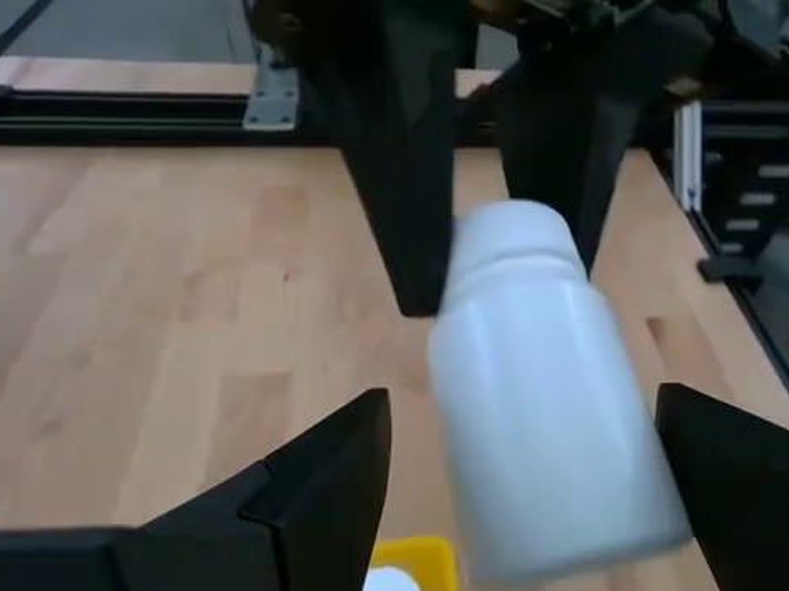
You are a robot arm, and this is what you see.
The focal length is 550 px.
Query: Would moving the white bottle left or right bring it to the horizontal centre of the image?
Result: left
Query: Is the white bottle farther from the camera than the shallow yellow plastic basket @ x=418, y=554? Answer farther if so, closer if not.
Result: closer
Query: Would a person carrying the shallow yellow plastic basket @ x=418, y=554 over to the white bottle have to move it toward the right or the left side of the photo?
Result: right
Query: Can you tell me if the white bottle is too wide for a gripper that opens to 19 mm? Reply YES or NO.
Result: YES
